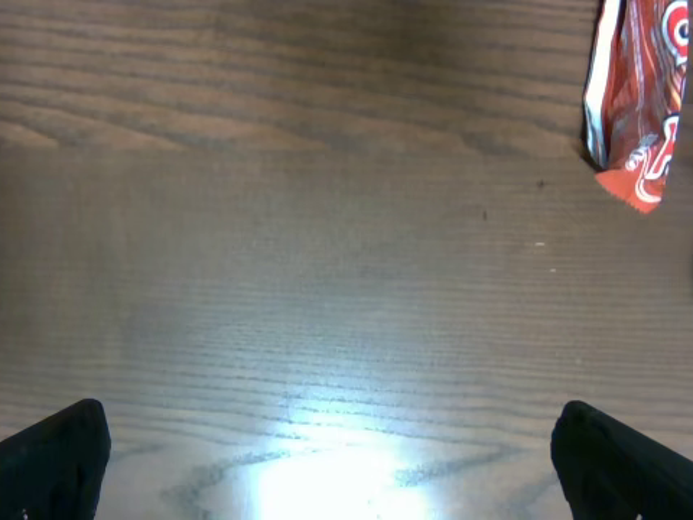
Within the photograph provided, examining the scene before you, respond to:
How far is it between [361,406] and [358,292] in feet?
0.230

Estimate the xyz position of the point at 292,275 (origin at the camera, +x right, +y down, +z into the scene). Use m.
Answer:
(-0.033, 0.009, 0.280)

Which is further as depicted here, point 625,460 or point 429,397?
point 429,397

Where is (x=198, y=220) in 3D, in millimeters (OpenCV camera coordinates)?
(-88, -24, 275)

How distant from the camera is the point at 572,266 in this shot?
289 millimetres

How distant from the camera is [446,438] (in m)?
0.291

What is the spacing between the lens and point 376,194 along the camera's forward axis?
280 millimetres

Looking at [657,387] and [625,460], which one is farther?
[657,387]

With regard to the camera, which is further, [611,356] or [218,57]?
[611,356]

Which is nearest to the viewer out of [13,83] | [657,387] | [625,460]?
[625,460]

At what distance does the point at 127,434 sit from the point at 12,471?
9.55 inches

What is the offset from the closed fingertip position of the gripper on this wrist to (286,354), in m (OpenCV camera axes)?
(-0.032, 0.023, 0.188)

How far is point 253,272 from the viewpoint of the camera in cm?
27.9

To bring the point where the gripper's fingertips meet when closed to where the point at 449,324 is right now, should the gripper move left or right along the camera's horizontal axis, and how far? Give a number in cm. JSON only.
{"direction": "right", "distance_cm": 6.7}

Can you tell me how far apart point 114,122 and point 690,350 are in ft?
1.234

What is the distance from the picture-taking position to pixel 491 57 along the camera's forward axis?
0.914ft

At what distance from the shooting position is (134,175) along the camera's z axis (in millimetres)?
271

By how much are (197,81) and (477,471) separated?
0.291 m

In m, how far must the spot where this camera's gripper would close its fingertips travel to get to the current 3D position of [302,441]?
0.207

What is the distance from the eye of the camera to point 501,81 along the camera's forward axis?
0.918 feet

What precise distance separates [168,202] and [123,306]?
68mm

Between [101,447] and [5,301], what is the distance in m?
0.238

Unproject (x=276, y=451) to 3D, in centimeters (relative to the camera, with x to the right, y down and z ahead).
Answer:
(-4.3, 11.8, 28.6)

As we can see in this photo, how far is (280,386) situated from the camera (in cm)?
28.4

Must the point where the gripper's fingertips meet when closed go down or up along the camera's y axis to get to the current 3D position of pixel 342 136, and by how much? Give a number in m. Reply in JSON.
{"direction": "up", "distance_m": 0.107}

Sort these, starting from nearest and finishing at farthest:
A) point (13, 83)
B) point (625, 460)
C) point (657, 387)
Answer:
point (625, 460), point (13, 83), point (657, 387)

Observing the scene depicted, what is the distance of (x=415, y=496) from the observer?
0.292 metres
